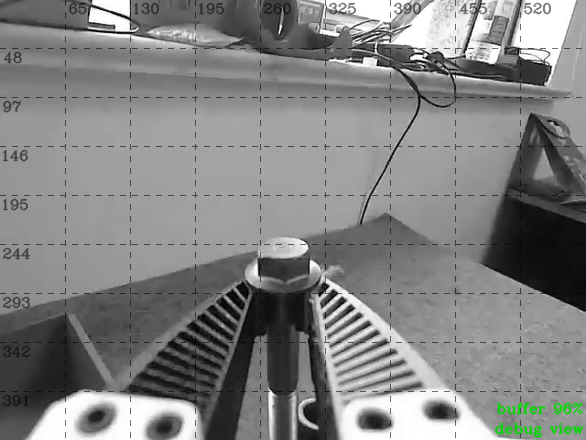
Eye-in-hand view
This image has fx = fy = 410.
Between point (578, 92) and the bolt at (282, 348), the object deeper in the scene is point (578, 92).
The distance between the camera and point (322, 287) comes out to one hundred twelve millimetres.
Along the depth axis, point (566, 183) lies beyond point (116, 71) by seven hundred forty-seven millimetres.
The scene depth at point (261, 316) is one hundred sixteen millimetres.
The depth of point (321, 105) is five hundred fifty-two millimetres.
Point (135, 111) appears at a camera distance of three hundred ninety-three millimetres.
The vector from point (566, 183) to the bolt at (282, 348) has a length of one thousand two hundred fifty-one millimetres.
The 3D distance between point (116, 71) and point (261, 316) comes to three hundred thirty-four millimetres.
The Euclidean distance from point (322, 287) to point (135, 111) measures three hundred forty-four millimetres.
